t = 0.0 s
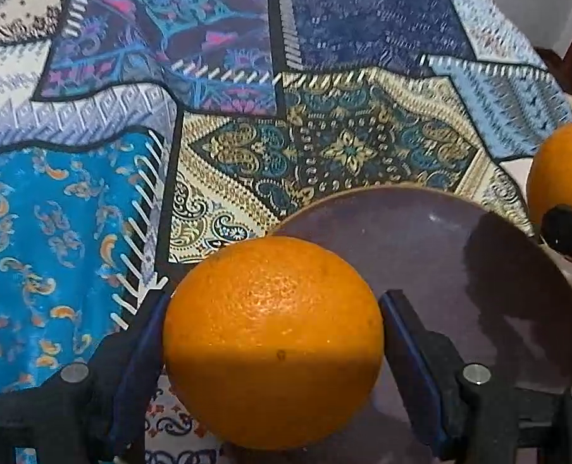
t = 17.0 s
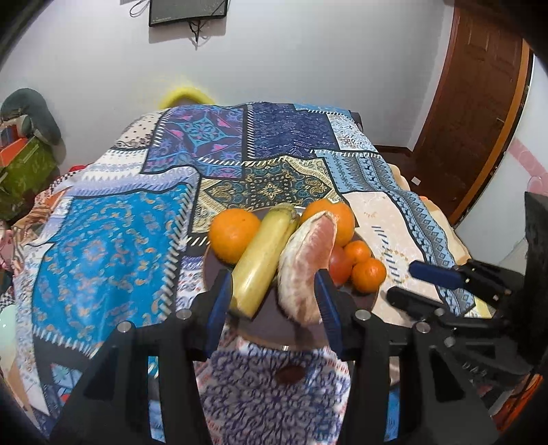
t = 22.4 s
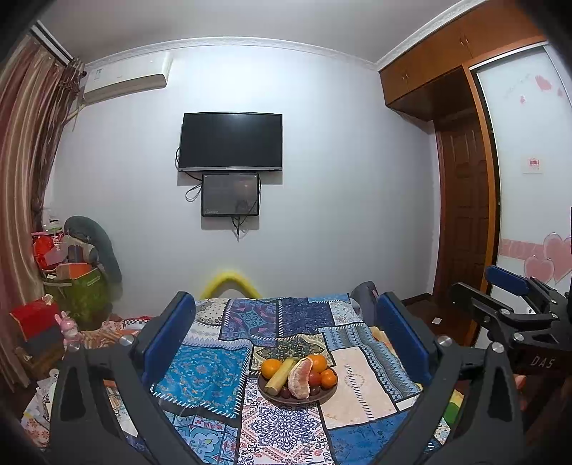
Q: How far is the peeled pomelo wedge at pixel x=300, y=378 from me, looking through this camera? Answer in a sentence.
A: Judging by eye, the peeled pomelo wedge at pixel x=300, y=378 is 40.7 cm from the camera.
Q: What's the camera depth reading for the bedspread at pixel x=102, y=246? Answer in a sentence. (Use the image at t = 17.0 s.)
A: In camera coordinates, the bedspread at pixel x=102, y=246 has a depth of 19.0 cm.
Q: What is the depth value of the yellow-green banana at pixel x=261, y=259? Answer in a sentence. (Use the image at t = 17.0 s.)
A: The camera sees the yellow-green banana at pixel x=261, y=259 at a depth of 17.5 cm.
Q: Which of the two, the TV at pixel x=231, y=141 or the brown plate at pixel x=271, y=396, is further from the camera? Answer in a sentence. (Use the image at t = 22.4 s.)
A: Of the TV at pixel x=231, y=141 and the brown plate at pixel x=271, y=396, the more distant from the viewpoint is the TV.
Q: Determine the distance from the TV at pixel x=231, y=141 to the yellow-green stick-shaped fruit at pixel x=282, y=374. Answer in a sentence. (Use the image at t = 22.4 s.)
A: distance from the TV at pixel x=231, y=141 to the yellow-green stick-shaped fruit at pixel x=282, y=374 is roughly 140.4 cm
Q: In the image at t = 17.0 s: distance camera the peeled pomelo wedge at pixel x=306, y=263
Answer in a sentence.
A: The camera's distance to the peeled pomelo wedge at pixel x=306, y=263 comes out to 17.0 cm.
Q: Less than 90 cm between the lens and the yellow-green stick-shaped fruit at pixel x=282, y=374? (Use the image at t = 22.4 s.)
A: yep
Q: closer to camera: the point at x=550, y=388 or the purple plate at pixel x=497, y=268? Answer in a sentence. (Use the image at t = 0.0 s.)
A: Looking at the point at x=550, y=388 and the purple plate at pixel x=497, y=268, what sits nearer the lens is the point at x=550, y=388.
